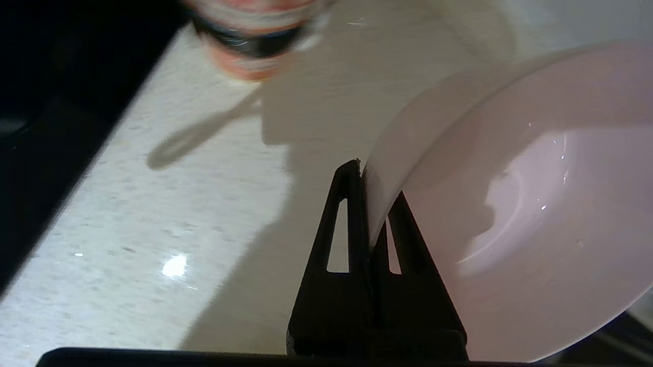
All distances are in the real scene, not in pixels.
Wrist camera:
I want to know how far the spot at column 258, row 255 is from the spot at column 342, row 81. -> 148 millimeters
what is distance of the spot at column 443, row 20 to the camera -> 264 millimeters
Along the viewing direction, how far away is the spot at column 258, row 255? -> 258 millimeters
Distance from the spot at column 168, row 164 to the spot at column 306, row 194? -> 103 millimeters
Tell me the distance from the viewpoint to the spot at column 158, row 245. -> 243 millimeters
